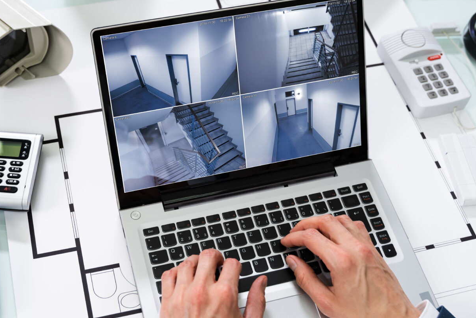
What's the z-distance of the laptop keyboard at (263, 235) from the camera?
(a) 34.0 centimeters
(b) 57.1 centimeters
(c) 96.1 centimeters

(c)

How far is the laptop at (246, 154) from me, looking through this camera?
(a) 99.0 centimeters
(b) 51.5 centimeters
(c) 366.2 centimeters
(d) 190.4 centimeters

(a)

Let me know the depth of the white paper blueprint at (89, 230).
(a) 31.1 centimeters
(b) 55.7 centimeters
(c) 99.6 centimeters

(c)

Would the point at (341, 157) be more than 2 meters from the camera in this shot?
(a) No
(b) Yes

(a)

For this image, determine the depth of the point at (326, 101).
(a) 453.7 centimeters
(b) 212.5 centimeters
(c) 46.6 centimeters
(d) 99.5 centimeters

(d)

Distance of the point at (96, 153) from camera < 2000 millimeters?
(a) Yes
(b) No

(a)

